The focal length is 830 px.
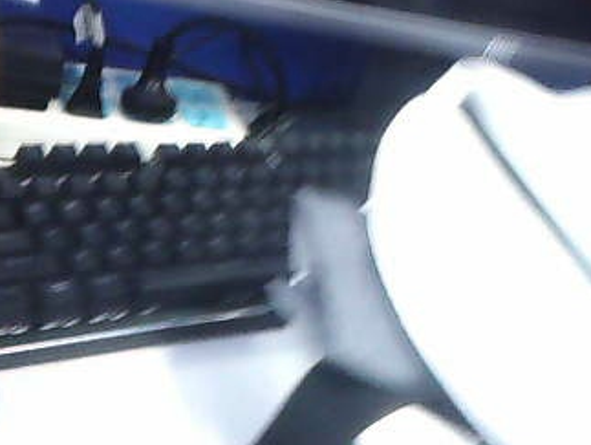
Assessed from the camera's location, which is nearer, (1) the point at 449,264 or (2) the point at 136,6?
(1) the point at 449,264

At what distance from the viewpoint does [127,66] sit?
0.587 m

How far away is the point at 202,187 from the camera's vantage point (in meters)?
0.482

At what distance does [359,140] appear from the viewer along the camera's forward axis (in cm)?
56.9

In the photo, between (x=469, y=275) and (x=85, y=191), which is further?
(x=85, y=191)

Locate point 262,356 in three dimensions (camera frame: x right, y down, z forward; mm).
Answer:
(-17, 68, 437)

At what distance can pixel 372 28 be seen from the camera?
531 mm

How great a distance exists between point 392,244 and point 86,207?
169mm

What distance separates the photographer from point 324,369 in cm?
35.6

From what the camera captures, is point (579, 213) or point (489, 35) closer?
point (579, 213)

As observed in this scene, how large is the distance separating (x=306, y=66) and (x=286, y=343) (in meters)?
0.272

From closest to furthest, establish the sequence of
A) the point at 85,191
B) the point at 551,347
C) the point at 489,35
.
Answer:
the point at 551,347 < the point at 85,191 < the point at 489,35

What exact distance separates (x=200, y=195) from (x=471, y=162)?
0.531 feet

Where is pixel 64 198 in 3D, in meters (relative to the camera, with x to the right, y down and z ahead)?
(-0.124, -0.013, 0.443)

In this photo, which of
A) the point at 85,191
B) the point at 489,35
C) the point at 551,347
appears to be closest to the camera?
the point at 551,347

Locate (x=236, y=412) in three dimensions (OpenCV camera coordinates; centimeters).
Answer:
(-2.8, 8.9, 40.2)

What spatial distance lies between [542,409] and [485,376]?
0.97 inches

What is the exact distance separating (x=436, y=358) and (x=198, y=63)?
1.161 feet

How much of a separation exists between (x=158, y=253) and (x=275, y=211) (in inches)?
3.34

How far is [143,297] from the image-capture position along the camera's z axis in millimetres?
407

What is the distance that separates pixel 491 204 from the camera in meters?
0.366

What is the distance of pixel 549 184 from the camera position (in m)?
0.371

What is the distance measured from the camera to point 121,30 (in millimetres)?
583
